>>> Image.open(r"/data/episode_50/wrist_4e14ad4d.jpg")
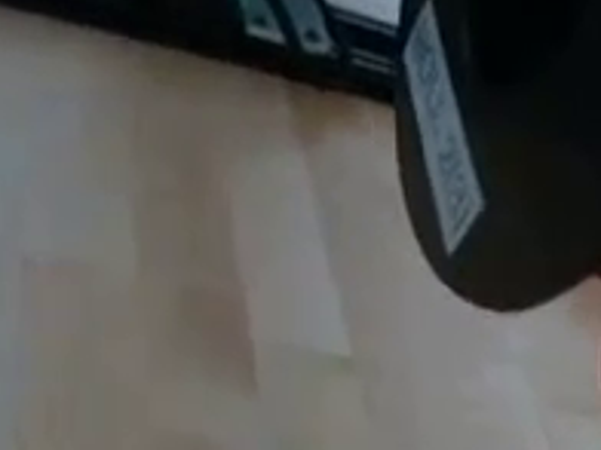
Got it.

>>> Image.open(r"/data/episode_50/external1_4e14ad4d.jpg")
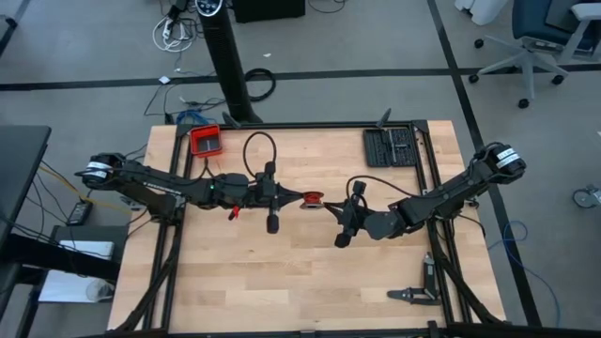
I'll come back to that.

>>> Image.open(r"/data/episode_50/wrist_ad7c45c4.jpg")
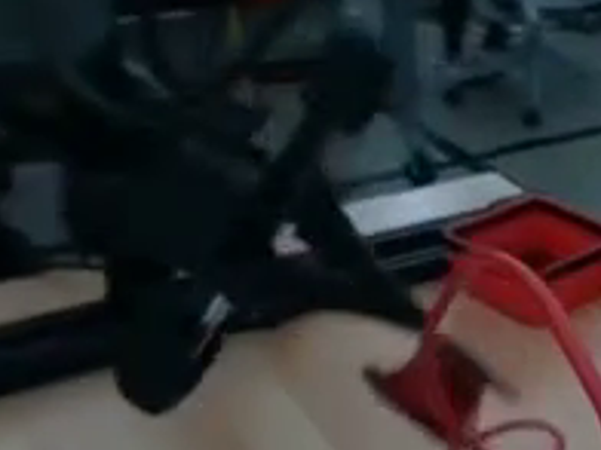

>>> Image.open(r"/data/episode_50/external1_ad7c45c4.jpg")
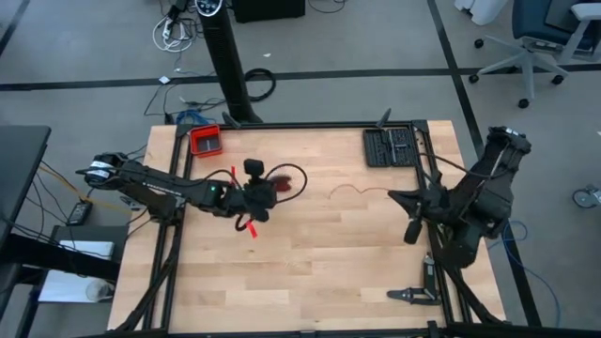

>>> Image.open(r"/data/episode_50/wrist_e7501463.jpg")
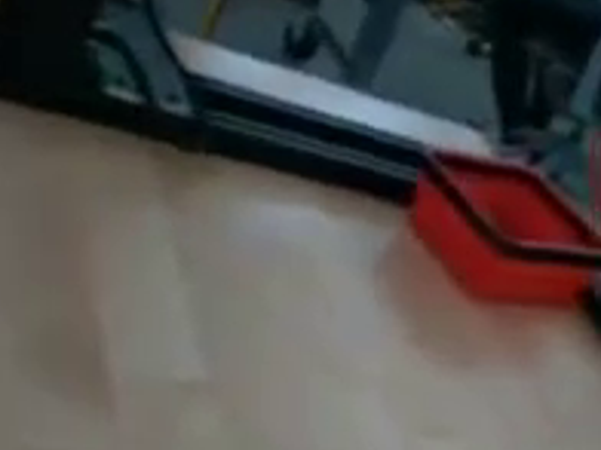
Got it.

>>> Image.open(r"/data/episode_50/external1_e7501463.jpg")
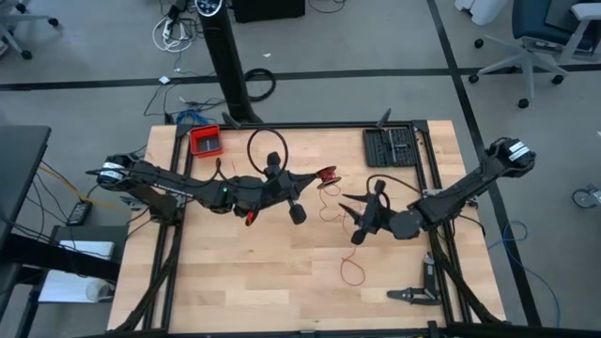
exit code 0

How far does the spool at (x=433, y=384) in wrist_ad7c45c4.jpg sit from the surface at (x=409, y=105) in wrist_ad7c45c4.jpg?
269.5cm.

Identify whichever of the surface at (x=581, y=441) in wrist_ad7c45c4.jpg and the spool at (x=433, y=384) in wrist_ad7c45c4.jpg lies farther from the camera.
The surface at (x=581, y=441) in wrist_ad7c45c4.jpg.

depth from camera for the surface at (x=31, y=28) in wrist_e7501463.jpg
61.4cm.

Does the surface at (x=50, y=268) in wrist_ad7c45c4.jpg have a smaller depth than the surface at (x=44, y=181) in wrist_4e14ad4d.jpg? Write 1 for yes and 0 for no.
0

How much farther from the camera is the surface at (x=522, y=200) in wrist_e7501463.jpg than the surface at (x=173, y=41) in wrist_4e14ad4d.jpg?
13.0cm.

